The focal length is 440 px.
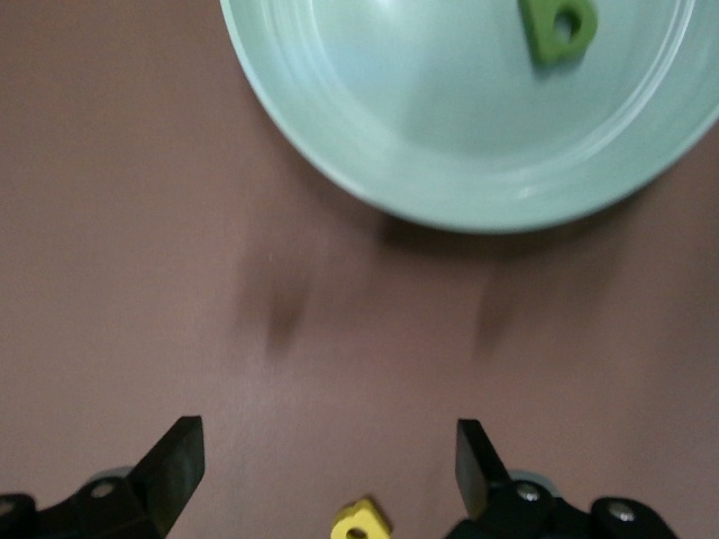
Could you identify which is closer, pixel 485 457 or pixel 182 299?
pixel 485 457

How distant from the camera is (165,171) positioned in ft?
0.614

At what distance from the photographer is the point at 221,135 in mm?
185

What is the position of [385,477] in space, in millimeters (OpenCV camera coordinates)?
(11, 98, 206)

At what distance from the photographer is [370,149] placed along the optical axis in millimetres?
172

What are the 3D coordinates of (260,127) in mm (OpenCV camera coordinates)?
(-43, -61, 184)

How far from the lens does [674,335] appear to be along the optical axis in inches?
7.58

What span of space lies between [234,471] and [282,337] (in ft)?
0.234

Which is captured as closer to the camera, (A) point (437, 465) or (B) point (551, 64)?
(B) point (551, 64)

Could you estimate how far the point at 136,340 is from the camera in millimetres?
199

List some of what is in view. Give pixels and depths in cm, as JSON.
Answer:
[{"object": "green plate", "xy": [449, 135], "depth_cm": 17.7}]

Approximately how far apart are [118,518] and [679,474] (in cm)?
23.2

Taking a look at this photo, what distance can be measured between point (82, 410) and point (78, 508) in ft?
0.407

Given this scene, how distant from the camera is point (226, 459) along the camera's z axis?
206 mm

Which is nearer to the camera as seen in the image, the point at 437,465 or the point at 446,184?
the point at 446,184

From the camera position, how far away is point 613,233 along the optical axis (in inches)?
7.35

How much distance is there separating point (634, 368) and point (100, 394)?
0.810 feet

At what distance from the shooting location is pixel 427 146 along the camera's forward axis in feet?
0.578
